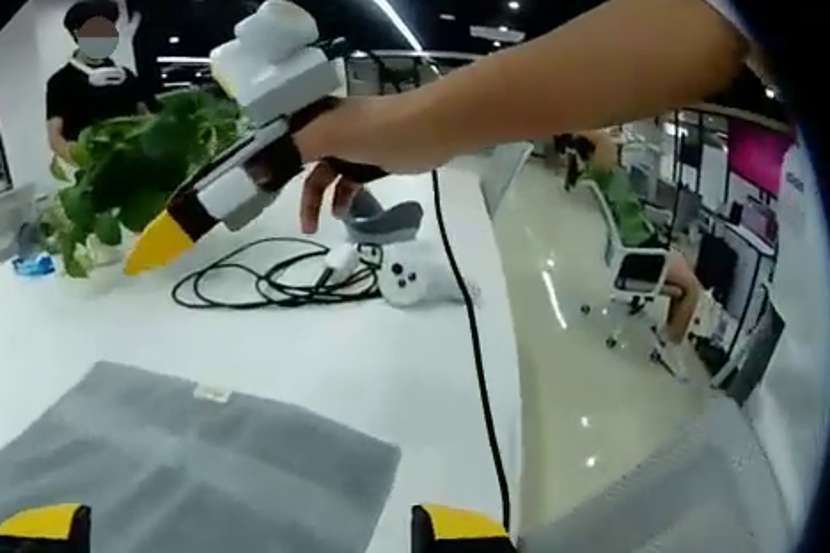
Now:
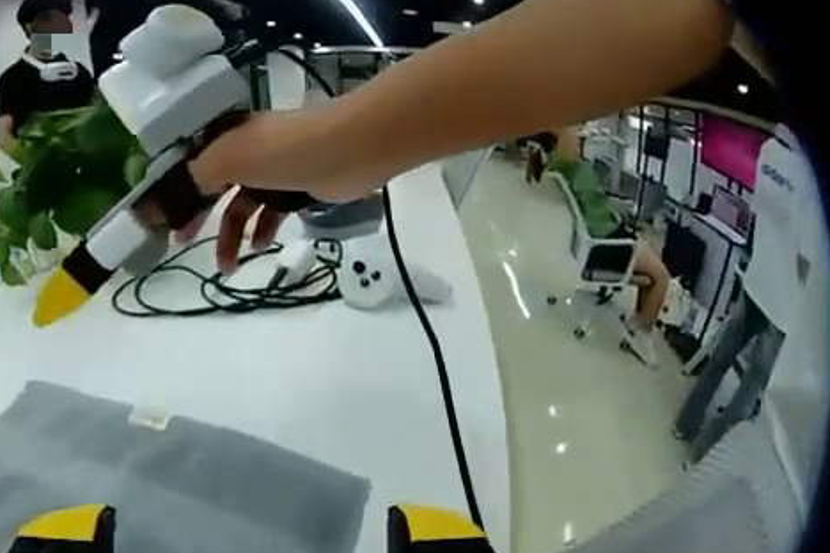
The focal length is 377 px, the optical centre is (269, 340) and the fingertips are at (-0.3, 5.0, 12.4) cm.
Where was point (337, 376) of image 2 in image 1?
[377, 363]
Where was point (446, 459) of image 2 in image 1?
[478, 442]
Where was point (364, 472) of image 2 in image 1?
[395, 441]
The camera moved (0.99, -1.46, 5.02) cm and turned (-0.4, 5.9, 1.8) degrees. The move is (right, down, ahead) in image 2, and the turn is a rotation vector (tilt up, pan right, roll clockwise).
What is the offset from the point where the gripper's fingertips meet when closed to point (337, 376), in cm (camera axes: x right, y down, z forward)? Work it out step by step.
Same point in image 1: (377, 363)
Lens distortion: small
Without the rotation = (377, 363) rotated by (0.4, -5.9, -1.8) degrees = (337, 357)
Shift in y = 357 − 376 = -19 px
Pixels from centre = 357 − 340 = 17 px
Depth = (focal length × move down − pixels from centre × move ahead) / shift = (377 × (-1.46) − 17 × 5.02) / (-19) = (-550.42 − 85.34) / (-19) = -635.76 / (-19) = 33.5 cm
Right of the camera ≈ 6.2 cm
Down from the camera ≈ 3.3 cm
From the fingertips = (right, down, depth) − fingertips = (6.2, 3.3, 33.5) − (-0.3, 5.0, 12.4) = (6.5, -1.7, 21.1) cm
Between the fingers? no
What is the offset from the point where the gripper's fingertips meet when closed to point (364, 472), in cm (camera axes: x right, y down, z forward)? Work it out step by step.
Same point in image 1: (395, 441)
Lens distortion: too large to triangulate
Estimated depth ≈ 24.2 cm
Right of the camera ≈ 6.6 cm
Down from the camera ≈ 9.1 cm
From the fingertips = (right, down, depth) − fingertips = (6.6, 9.1, 24.2) − (-0.3, 5.0, 12.4) = (6.9, 4.1, 11.8) cm
Between the fingers? no
